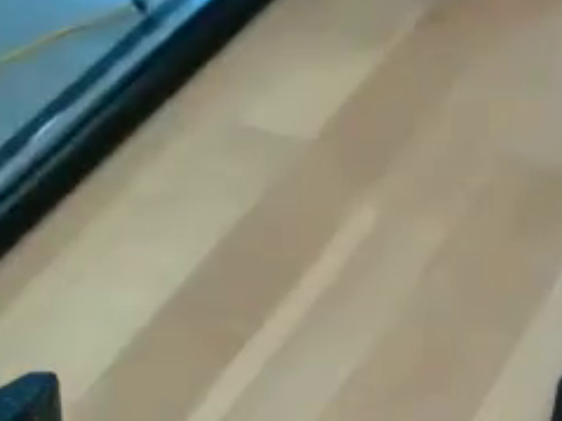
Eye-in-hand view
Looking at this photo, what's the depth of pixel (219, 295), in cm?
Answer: About 33.2 cm.
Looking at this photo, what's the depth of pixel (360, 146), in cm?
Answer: About 38.2 cm.
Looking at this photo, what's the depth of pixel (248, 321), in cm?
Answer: About 31.9 cm.
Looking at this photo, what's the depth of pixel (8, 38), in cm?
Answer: About 234.1 cm.
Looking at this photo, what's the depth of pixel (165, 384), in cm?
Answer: About 30.4 cm.
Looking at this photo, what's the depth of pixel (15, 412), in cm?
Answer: About 8.8 cm.
